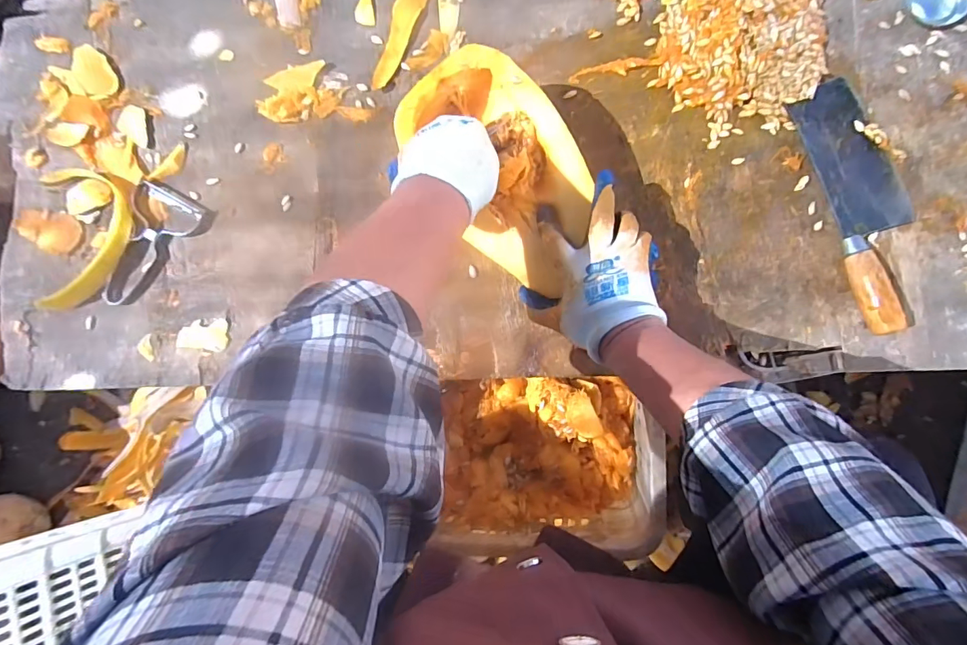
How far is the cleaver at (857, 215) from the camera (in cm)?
47.0
